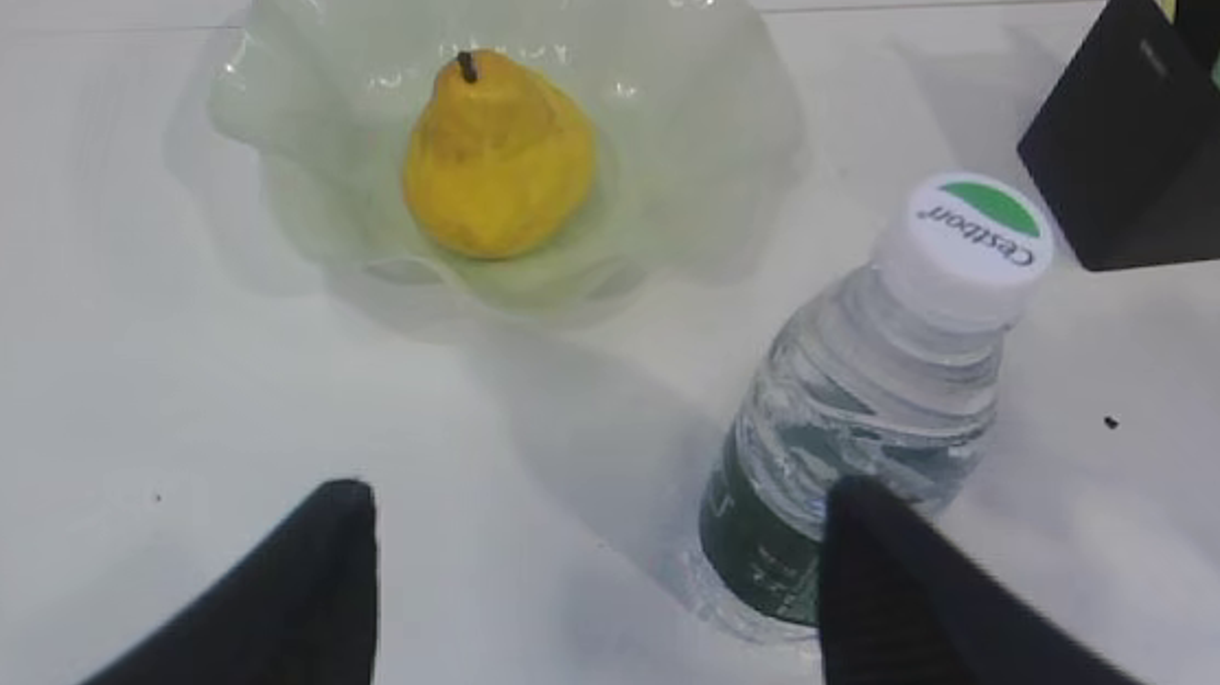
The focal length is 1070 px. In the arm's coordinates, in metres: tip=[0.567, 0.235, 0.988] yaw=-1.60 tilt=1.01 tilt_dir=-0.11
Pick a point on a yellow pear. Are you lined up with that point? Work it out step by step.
Yellow pear: at (498, 156)
Spot straight below the gripper: below the image
Offset right in the image ≈ -0.011 m
Offset up in the image ≈ 0.211 m
Image right, in the arm's axes = (cos(yaw), sin(yaw)) = (cos(-1.60), sin(-1.60)) = (-0.029, -1.000)
Image up, in the arm's axes = (-sin(yaw), cos(yaw)) = (1.000, -0.029)
Move = offset right · image right + offset up · image up = -0.011 · (-0.029, -1.000) + 0.211 · (1.000, -0.029) = (0.211, 0.005) m
Target = tip + move = (0.567, 0.235) + (0.211, 0.005) = (0.778, 0.240) m
Distance to move = √(0.211² + 0.005²) = 0.211 m
Lined up (within 0.02 m)? 0.211 ≥ 0.02, so no
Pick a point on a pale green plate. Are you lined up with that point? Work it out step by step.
Pale green plate: at (688, 42)
Spot straight below the gripper: below the image
Offset right in the image ≈ 0.065 m
Offset up in the image ≈ 0.306 m
Image right, in the arm's axes = (cos(yaw), sin(yaw)) = (cos(-1.60), sin(-1.60)) = (-0.029, -1.000)
Image up, in the arm's axes = (-sin(yaw), cos(yaw)) = (1.000, -0.029)
Move = offset right · image right + offset up · image up = 0.065 · (-0.029, -1.000) + 0.306 · (1.000, -0.029) = (0.304, -0.074) m
Target = tip + move = (0.567, 0.235) + (0.304, -0.074) = (0.871, 0.161) m
Distance to move = √(0.304² + (-0.074)²) = 0.313 m
Lined up (within 0.02 m)? 0.313 ≥ 0.02, so no
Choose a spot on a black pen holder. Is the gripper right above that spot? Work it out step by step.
Black pen holder: at (1157, 130)
Spot straight below the gripper: below the image
Offset right in the image ≈ 0.230 m
Offset up in the image ≈ 0.241 m
Image right, in the arm's axes = (cos(yaw), sin(yaw)) = (cos(-1.60), sin(-1.60)) = (-0.029, -1.000)
Image up, in the arm's axes = (-sin(yaw), cos(yaw)) = (1.000, -0.029)
Move = offset right · image right + offset up · image up = 0.230 · (-0.029, -1.000) + 0.241 · (1.000, -0.029) = (0.234, -0.237) m
Target = tip + move = (0.567, 0.235) + (0.234, -0.237) = (0.801, -0.002) m
Distance to move = √(0.234² + (-0.237)²) = 0.333 m
Lined up (within 0.02 m)? 0.333 ≥ 0.02, so no
